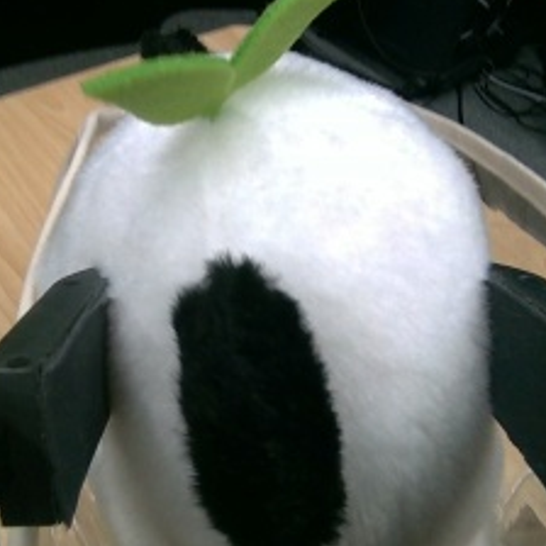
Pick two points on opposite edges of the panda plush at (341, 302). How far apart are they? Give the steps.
Physical span: about 6.3 cm
Endpoints: (111, 317), (486, 293)
Apparent span = sqrt((486 - 111)^2 + (317 - 293)^2) = 376 px
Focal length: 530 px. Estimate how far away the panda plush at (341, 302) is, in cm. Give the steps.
Depth = focal length * physical span / apparent span = 530 * 6.3 / 376 = 8.9 cm
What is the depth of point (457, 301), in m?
0.087
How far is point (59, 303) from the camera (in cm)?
8.2
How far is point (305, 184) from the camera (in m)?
0.086
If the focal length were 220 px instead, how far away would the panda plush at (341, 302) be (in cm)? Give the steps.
Depth = focal length * physical span / apparent span = 220 * 6.3 / 376 = 3.7 cm
